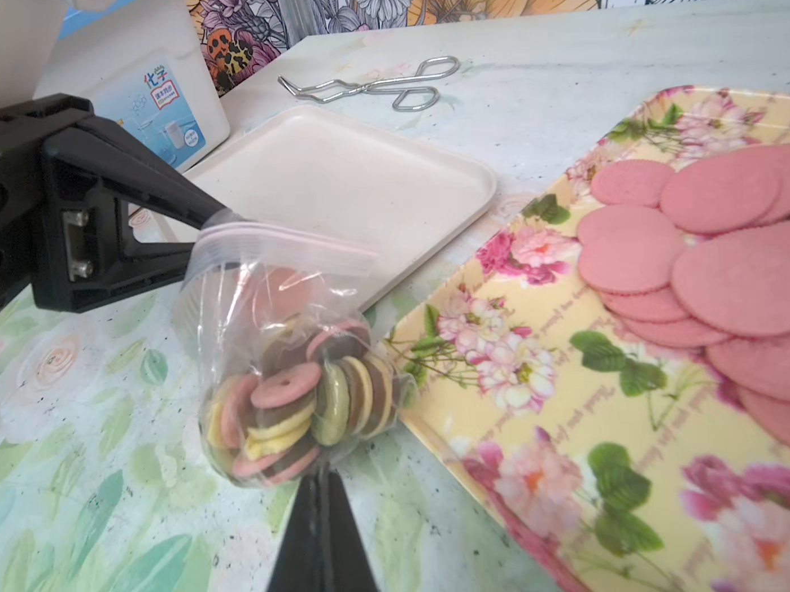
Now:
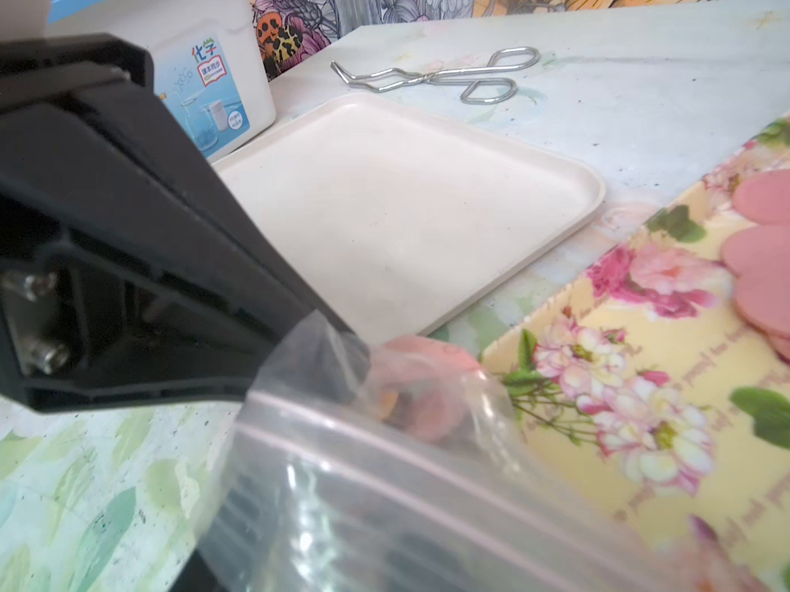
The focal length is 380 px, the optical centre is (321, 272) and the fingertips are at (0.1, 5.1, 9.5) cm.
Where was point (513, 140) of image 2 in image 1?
[429, 144]
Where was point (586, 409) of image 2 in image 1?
[472, 361]
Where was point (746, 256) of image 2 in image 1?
[591, 231]
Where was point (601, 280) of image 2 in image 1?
[488, 260]
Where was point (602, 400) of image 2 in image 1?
[484, 353]
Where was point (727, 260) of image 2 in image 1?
[580, 236]
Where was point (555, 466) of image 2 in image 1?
[448, 405]
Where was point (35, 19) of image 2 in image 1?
[32, 88]
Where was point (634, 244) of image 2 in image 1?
[513, 229]
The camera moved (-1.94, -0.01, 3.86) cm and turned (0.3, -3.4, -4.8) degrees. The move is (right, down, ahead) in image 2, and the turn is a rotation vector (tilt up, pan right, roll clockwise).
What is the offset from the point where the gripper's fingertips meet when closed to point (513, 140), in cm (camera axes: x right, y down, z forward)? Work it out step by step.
In image 1: (429, 144)
Lens distortion: small
With the camera's turn undone = (429, 144) rotated by (-0.3, 3.4, 4.8) degrees = (464, 154)
Shift in x = 464 - 513 = -49 px
Pixels from centre = 464 - 321 = 143 px
Depth = (focal length * move right - pixels from centre * move ahead) / shift = (380 * (-1.94) - 143 * 3.86) / (-49) = (-737.2 - 551.98) / (-49) = -1289.18 / (-49) = 26.3 cm
Right of the camera ≈ 13.3 cm
Down from the camera ≈ -8.6 cm
Offset = (right, down, depth) - fingertips = (13.3, -8.6, 26.3) - (0.1, 5.1, 9.5) = (13.2, -13.7, 16.8) cm
Between the fingers? no
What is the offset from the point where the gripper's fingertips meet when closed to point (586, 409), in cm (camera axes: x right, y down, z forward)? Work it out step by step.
In image 1: (472, 361)
Lens distortion: small
With the camera's turn undone = (472, 361) rotated by (-0.3, 3.4, 4.8) degrees = (491, 379)
Shift in x = 491 - 586 = -95 px
Pixels from centre = 491 - 321 = 170 px
Depth = (focal length * move right - pixels from centre * move ahead) / shift = (380 * (-1.94) - 170 * 3.86) / (-95) = (-737.2 - 656.2) / (-95) = -1393.4 / (-95) = 14.7 cm
Right of the camera ≈ 10.4 cm
Down from the camera ≈ 4.9 cm
Offset = (right, down, depth) - fingertips = (10.4, 4.9, 14.7) - (0.1, 5.1, 9.5) = (10.3, -0.2, 5.2) cm
Between the fingers? no
